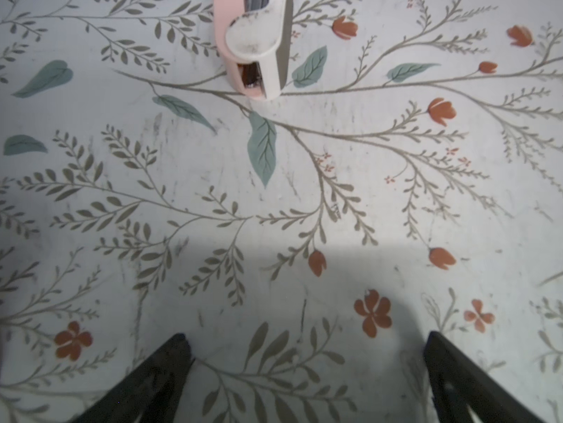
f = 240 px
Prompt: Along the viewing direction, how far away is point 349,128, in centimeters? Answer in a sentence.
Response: Point 349,128 lies at roughly 12.3cm from the camera.

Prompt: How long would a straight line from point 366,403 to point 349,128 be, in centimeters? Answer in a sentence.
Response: The segment joining point 366,403 and point 349,128 has a length of 11.7cm.

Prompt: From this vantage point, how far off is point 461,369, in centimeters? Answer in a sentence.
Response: From the viewpoint of this photo, point 461,369 is 6.8cm away.

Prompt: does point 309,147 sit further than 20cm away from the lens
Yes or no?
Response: no

